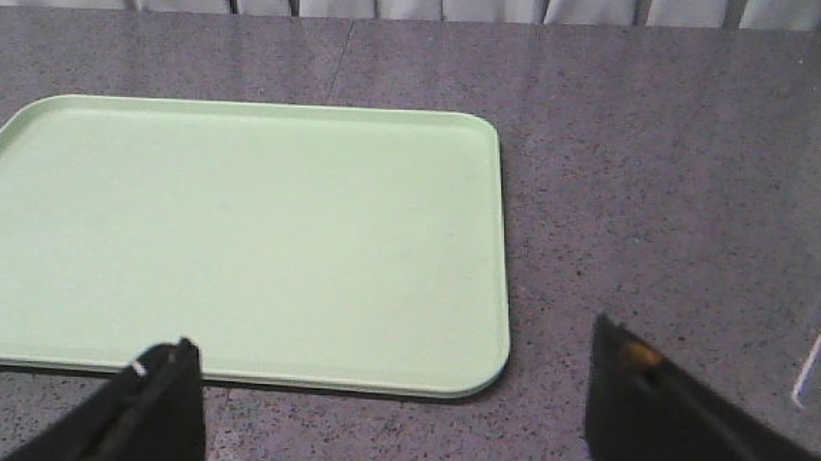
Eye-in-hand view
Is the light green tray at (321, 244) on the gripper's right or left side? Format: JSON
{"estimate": "left"}
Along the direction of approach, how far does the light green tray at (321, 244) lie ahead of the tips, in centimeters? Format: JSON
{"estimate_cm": 30.6}
